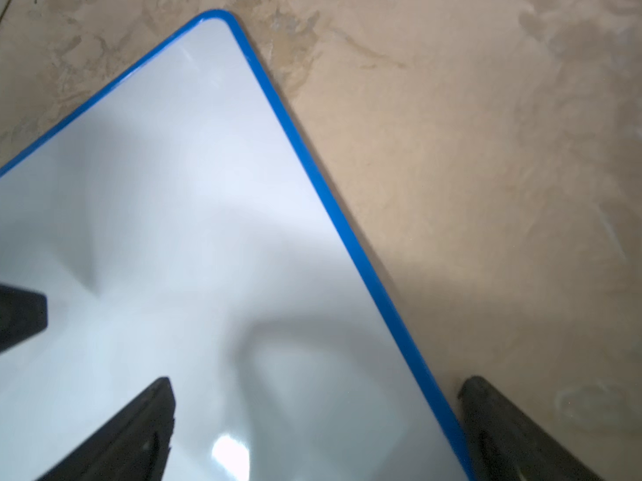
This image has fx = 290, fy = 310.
* **point (327, 165)-point (484, 270) closer to camera:** Point (484, 270).
* **measured depth of point (627, 409):** 9.1 cm.
* **depth reading for point (70, 298):** 15.7 cm.
* **viewer distance to point (74, 336):** 15.1 cm.
* **point (135, 3) farther than point (314, 468) by:** 8.8 cm.
* **real distance point (327, 165) to point (135, 3):** 19.1 cm.
